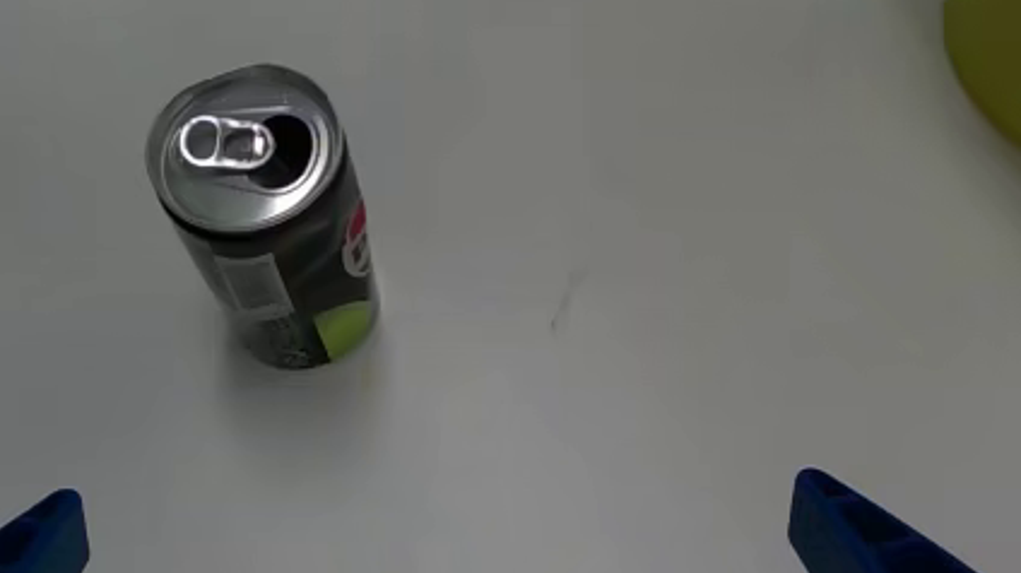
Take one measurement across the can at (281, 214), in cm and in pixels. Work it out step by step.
Real size: about 4.9 cm
Edge pixels: (191, 255), (358, 181)
Size in pixels = sqrt((358 - 191)^2 + (255 - 181)^2) = 183 px
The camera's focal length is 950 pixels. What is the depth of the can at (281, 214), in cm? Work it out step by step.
Depth = focal length * real size / size in pixels = 950 * 4.9 / 183 = 25.4 cm
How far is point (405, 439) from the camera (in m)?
0.31
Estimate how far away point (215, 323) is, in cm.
33.1
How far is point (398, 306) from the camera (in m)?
0.34
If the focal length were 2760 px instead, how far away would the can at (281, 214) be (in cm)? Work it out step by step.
Depth = focal length * real size / size in pixels = 2760 * 4.9 / 183 = 73.9 cm
